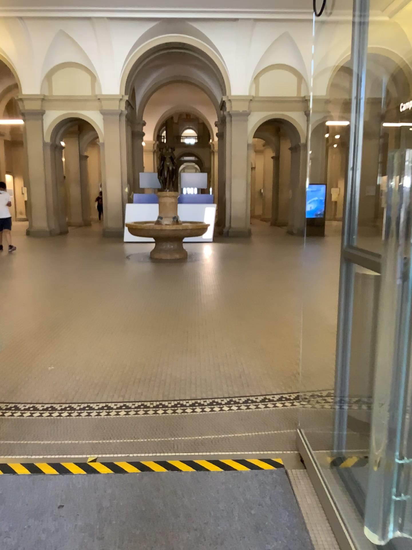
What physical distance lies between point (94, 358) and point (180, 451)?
5.44ft

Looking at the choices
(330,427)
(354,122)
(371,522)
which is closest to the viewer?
(371,522)

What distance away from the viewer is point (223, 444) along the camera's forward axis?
2654 millimetres

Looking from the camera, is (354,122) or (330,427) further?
(330,427)

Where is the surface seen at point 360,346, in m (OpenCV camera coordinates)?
(1.17, 0.55, 3.53)

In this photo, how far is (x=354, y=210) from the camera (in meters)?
2.24

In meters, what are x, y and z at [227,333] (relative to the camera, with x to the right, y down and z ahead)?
(0.21, 0.61, 4.75)

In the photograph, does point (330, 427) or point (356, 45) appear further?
point (330, 427)

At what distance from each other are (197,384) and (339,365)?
53.0 inches

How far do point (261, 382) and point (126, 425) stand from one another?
1.13m

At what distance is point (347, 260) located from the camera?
88.7 inches

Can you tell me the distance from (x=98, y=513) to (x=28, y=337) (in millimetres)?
2793

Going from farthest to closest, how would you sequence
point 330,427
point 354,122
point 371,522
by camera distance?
point 330,427, point 354,122, point 371,522

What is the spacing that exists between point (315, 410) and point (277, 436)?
458 millimetres

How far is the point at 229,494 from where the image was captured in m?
2.21

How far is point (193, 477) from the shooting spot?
235 centimetres

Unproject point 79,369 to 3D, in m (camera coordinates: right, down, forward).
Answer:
(-1.04, 0.78, 3.76)

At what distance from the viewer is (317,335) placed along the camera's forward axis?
470cm

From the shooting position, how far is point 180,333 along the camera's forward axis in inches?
187

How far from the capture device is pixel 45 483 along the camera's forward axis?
230cm

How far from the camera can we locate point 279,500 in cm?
216

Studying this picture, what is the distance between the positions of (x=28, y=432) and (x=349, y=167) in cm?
238
